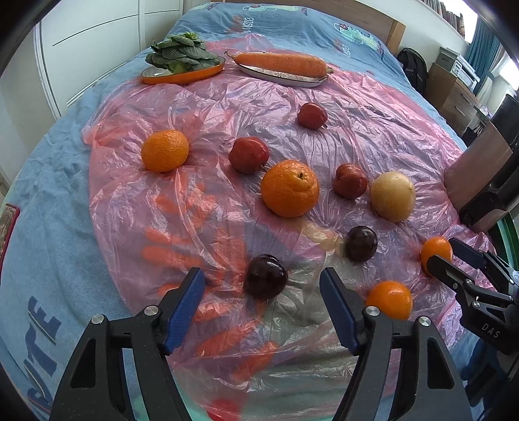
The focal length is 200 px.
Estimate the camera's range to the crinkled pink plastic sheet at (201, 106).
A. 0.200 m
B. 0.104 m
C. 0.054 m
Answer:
A. 0.200 m
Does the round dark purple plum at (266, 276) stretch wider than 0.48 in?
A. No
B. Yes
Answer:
B. Yes
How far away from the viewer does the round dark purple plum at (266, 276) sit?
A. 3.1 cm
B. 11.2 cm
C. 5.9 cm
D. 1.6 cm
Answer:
B. 11.2 cm
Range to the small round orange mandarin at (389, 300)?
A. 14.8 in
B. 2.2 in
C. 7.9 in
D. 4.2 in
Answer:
D. 4.2 in
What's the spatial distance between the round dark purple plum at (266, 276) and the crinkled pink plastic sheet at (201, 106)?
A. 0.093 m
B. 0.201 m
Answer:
B. 0.201 m
